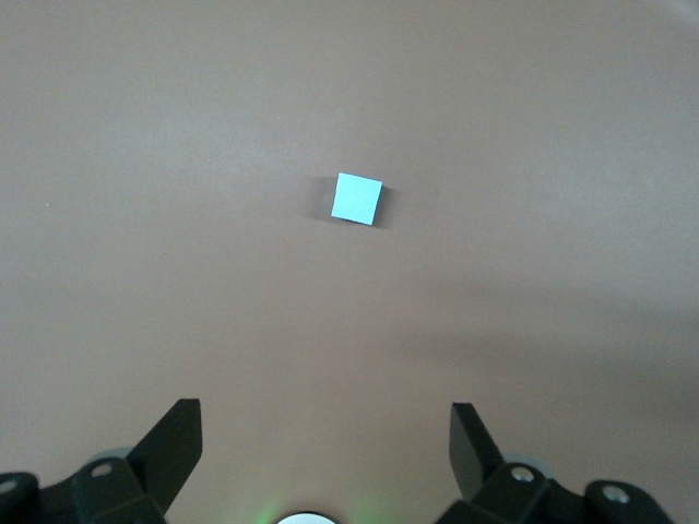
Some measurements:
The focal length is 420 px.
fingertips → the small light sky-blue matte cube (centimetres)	43.6
